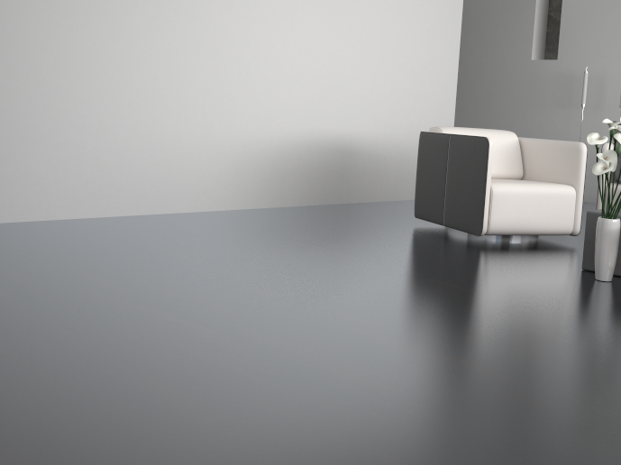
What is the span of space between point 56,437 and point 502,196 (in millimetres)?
3576

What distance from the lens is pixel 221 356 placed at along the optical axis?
2.38 meters

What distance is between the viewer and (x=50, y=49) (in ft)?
15.2

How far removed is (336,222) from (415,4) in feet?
8.47

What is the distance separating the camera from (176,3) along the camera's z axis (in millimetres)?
5205

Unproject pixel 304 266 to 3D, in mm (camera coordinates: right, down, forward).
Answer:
(-29, 160, 3835)

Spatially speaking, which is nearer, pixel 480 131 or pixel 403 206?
pixel 480 131

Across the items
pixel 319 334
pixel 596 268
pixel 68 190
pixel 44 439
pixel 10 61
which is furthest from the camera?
pixel 68 190

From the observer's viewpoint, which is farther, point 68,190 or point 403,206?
point 403,206

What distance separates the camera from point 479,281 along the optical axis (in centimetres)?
371

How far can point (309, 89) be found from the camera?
6199 mm

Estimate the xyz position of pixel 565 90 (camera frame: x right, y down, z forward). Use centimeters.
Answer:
(272, -151, 831)

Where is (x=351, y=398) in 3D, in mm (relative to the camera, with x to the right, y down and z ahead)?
(108, 428, 2085)

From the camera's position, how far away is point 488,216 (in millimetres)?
4834

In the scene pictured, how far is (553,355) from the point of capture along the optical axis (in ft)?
8.44

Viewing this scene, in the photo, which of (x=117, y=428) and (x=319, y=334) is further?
(x=319, y=334)

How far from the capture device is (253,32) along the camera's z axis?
5.71m

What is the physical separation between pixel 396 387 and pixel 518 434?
393 millimetres

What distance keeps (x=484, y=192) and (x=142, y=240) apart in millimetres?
2033

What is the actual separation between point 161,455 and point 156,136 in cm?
380

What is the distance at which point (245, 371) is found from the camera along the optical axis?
2.25m

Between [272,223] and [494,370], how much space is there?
9.94 ft

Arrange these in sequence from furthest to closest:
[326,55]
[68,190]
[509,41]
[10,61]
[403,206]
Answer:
[509,41] > [403,206] > [326,55] > [68,190] > [10,61]
